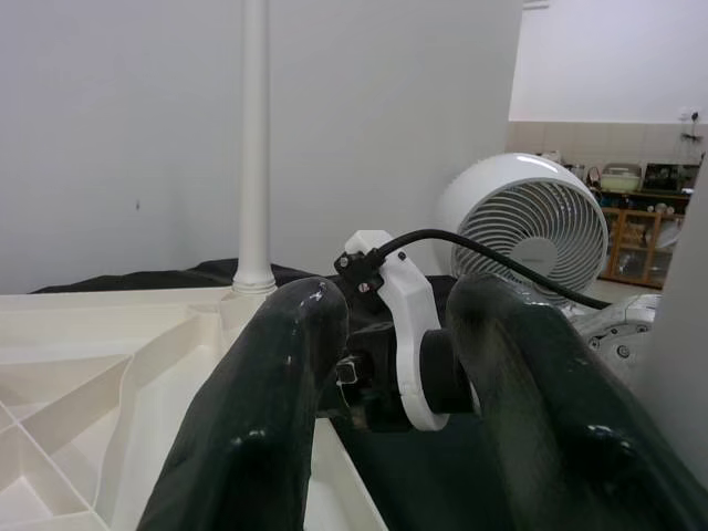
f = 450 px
**Question:** is the surface at (65, 423) more distant from the lens than the surface at (302, 356)
Yes or no?
**Answer:** yes

**Question:** I'd like the distance from the camera to the surface at (356, 44). Answer in a sentence.
**Answer:** Along the camera's viewing axis, the surface at (356, 44) is 0.804 metres out.

**Question:** camera to the surface at (144, 195) distance pls
Answer in a sentence.
**Answer:** Judging by eye, the surface at (144, 195) is 0.642 metres from the camera.

**Question:** what depth is the surface at (387, 331) at
Answer in a sentence.
**Answer:** The estimated depth of the surface at (387, 331) from the camera is 0.248 metres.

**Question:** camera to the surface at (128, 469) distance pls
Answer in a sentence.
**Answer:** The surface at (128, 469) lies at roughly 0.271 metres from the camera.

